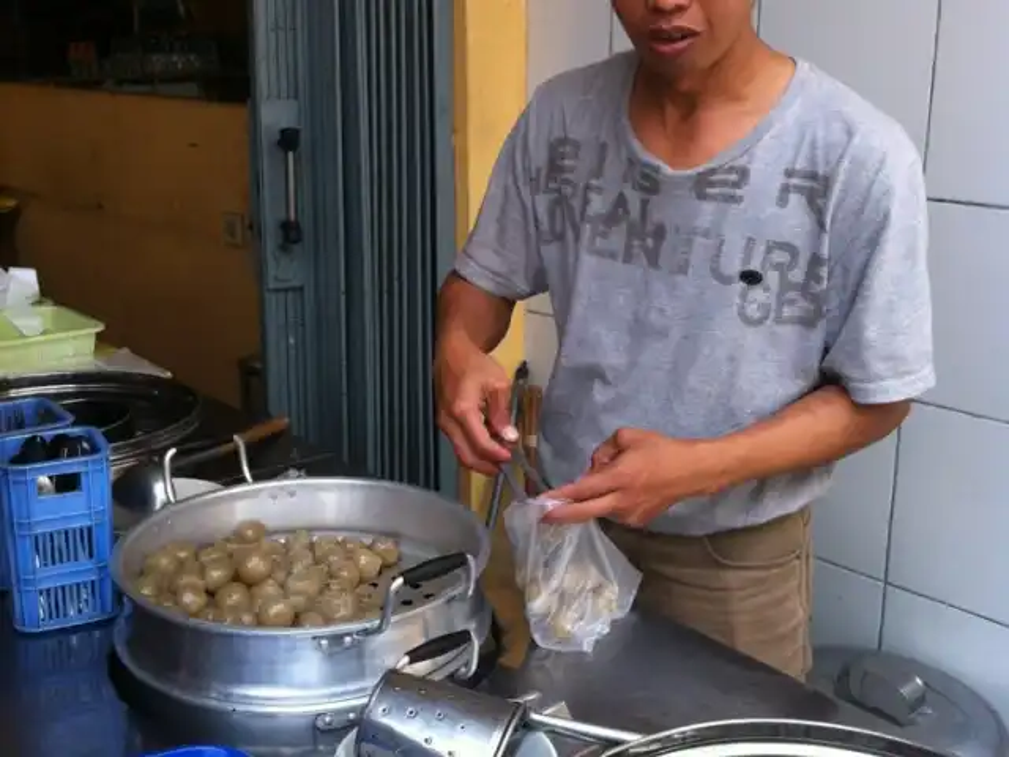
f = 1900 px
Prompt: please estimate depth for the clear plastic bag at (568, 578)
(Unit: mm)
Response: 1991 mm

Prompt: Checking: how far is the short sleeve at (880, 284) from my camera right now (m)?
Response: 2.012 m

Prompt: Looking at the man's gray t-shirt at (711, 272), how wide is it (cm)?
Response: 52.2 cm

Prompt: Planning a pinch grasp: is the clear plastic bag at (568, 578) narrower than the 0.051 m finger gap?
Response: No

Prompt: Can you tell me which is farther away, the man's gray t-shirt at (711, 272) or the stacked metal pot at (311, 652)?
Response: The man's gray t-shirt

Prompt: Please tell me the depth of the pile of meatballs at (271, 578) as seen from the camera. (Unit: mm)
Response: 1951 mm

